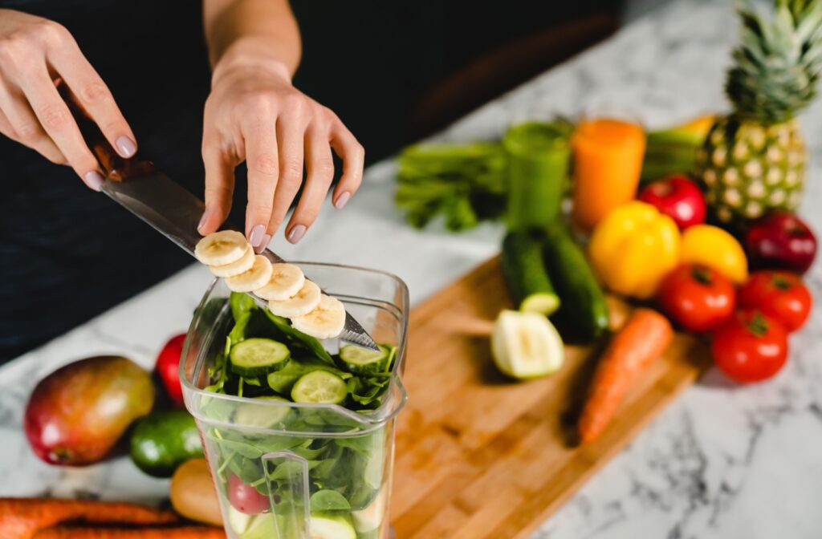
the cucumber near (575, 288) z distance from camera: 111.4 centimeters
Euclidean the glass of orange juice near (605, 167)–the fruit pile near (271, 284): 54.6 centimeters
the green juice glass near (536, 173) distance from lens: 122.5 centimeters
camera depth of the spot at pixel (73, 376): 93.3 centimeters
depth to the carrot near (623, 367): 103.5 centimeters
